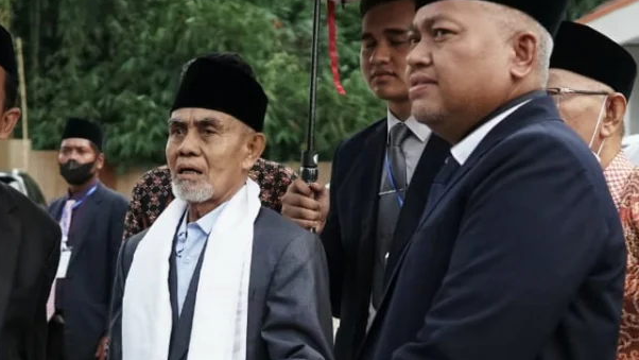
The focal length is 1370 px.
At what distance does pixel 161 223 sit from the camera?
405 centimetres

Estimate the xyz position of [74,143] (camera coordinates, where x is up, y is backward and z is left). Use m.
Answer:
(0.23, -8.84, 1.58)

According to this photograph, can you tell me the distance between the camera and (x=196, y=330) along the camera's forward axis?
148 inches

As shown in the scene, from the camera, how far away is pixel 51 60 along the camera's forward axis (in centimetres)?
3036

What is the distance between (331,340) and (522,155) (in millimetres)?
1495

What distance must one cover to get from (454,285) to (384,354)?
236 mm

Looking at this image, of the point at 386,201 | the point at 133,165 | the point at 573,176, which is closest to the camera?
the point at 573,176

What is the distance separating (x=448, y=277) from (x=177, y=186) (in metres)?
1.69

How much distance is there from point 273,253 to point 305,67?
83.7 feet

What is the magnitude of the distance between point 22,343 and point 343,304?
976 mm

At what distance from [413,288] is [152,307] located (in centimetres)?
143

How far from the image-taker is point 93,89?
1148 inches

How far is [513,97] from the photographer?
8.97 ft

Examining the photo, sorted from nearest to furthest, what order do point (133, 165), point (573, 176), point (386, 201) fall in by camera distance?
point (573, 176) < point (386, 201) < point (133, 165)

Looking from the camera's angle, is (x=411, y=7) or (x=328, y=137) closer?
(x=411, y=7)

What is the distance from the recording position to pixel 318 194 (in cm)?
406

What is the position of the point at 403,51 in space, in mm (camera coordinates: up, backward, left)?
(396, -4218, -260)

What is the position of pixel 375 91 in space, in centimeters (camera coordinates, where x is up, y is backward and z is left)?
(27, -421, -17)

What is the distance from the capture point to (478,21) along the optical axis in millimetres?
2709

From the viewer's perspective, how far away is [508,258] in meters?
2.42

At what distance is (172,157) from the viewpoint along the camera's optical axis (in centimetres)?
407

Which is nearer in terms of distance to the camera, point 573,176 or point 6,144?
point 573,176

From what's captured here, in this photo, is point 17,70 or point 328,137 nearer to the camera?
point 17,70
